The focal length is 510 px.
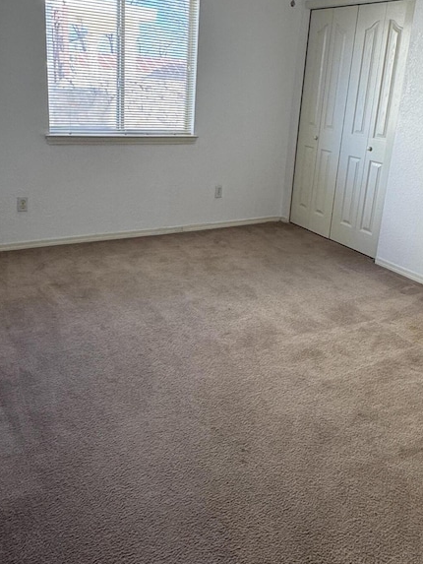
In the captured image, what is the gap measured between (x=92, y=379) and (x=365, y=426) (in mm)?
1281

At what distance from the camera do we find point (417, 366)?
277 cm

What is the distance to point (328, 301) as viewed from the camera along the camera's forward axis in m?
3.49

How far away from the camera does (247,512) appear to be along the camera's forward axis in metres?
1.85

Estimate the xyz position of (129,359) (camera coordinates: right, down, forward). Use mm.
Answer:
(-423, 393, 2714)

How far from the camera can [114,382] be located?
2.53 meters

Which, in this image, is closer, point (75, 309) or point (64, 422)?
point (64, 422)

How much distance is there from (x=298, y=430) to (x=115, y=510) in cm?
82

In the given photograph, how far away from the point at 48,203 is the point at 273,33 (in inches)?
101

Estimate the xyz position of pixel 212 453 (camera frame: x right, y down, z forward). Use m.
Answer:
(0.01, 0.67, 2.10)

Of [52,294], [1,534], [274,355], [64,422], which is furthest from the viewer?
[52,294]

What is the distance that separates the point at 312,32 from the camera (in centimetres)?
455

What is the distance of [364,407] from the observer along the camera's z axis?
2410 mm

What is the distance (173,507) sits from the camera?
1.86m

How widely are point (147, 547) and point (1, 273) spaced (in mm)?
2503

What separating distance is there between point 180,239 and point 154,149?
84 centimetres

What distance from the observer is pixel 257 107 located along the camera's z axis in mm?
4731

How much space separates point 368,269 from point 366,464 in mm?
2315

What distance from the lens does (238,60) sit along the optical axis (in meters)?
4.46

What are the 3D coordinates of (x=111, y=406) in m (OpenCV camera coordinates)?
(-0.44, 0.54, 2.36)

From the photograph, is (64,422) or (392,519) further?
(64,422)

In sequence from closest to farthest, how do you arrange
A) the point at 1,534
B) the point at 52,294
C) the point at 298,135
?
the point at 1,534 < the point at 52,294 < the point at 298,135

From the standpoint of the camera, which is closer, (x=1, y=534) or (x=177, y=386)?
(x=1, y=534)
